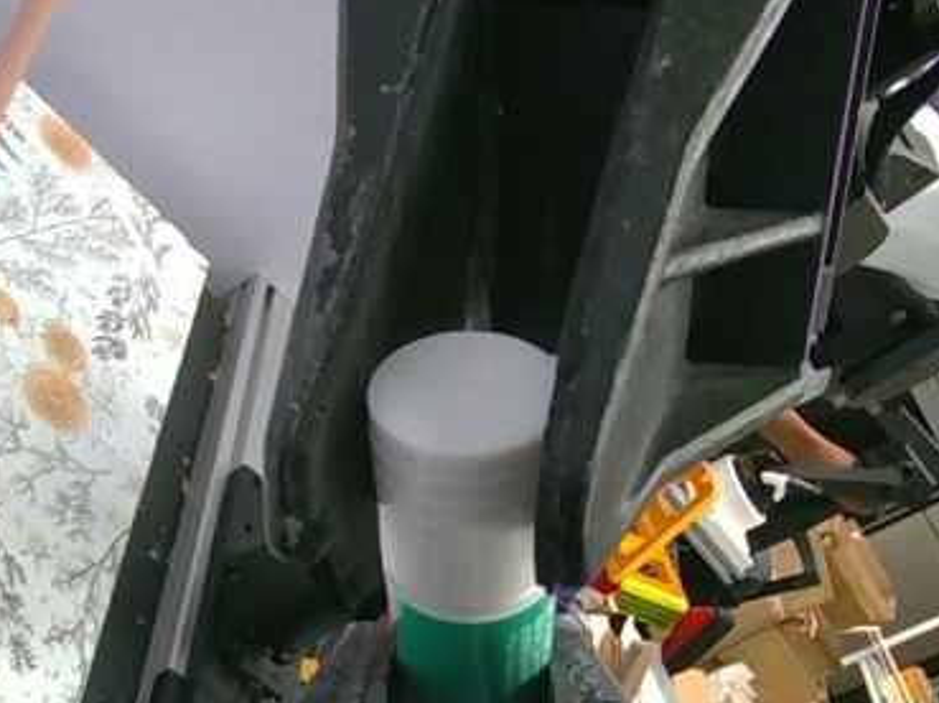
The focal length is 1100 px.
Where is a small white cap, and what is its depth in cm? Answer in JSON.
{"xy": [459, 393], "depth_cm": 10.5}
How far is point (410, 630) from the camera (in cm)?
12.1
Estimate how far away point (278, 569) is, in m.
0.59
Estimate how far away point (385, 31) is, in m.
0.12
